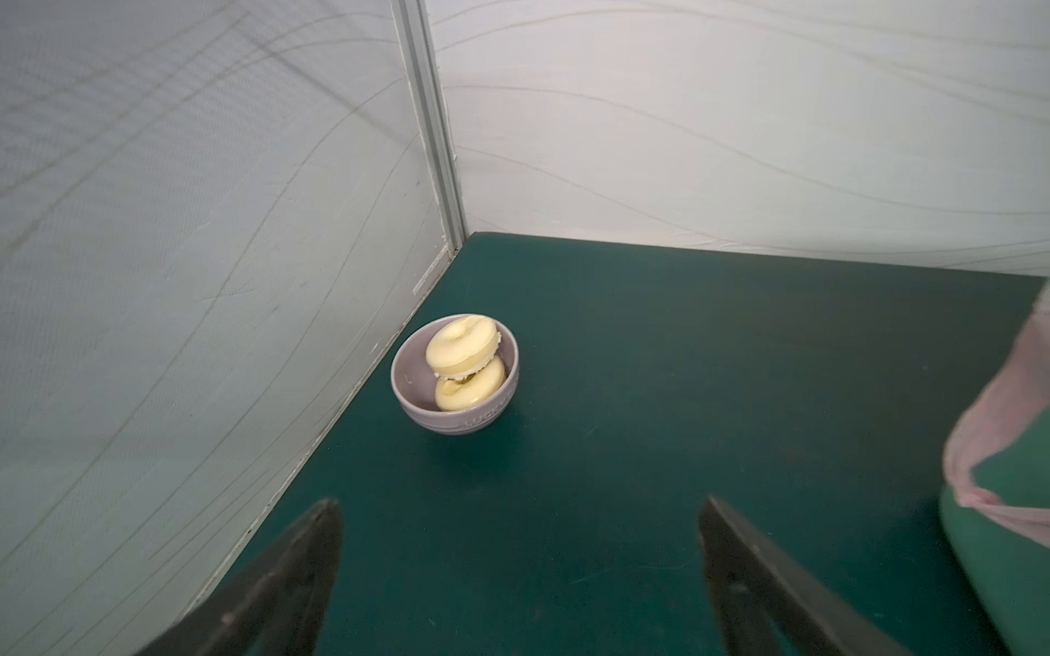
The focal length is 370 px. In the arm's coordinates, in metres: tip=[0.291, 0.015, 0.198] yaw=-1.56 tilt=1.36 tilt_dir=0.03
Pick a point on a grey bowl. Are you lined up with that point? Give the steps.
Grey bowl: at (454, 422)
Spot straight below the gripper: below the picture
Gap right in the picture ~ -0.066 m
Gap up in the picture ~ 0.136 m
Picture right, in the arm's axes = (cos(yaw), sin(yaw)) = (cos(-1.56), sin(-1.56)) = (0.011, -1.000)
Picture up, in the arm's axes = (-sin(yaw), cos(yaw)) = (1.000, 0.011)
Move = gap right * picture right + gap up * picture up = -0.066 * (0.011, -1.000) + 0.136 * (1.000, 0.011) = (0.135, 0.067) m
New position = tip + move = (0.291, 0.015) + (0.135, 0.067) = (0.426, 0.082) m
Distance to move = sqrt(0.135**2 + 0.067**2) = 0.151 m
Lined up (within 0.02 m)? 0.151 >= 0.02, so no
